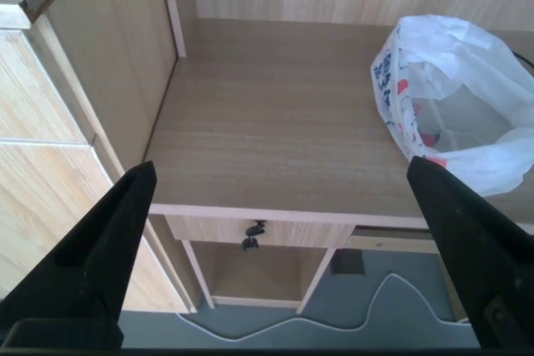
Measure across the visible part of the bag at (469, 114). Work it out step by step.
True size ≈ 27.7 cm
Opposite edges: (389, 34), (527, 172)
Size in the image = √((527 − 389)² + (172 − 34)²) = 195 px
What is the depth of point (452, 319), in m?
1.045
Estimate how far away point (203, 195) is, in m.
0.456
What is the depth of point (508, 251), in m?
0.081
